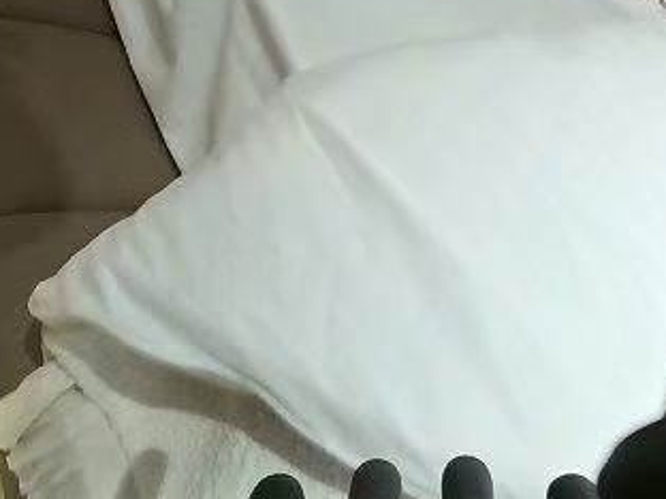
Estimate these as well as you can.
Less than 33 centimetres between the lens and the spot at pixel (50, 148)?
No.
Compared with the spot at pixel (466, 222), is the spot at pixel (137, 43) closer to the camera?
No.
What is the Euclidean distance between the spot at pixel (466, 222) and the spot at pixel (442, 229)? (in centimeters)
About 1.8 centimetres.
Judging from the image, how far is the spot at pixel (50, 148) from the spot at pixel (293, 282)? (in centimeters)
About 30.4 centimetres.
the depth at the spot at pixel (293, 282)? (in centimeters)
About 34.8 centimetres.
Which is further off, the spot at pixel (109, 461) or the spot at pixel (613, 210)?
The spot at pixel (613, 210).
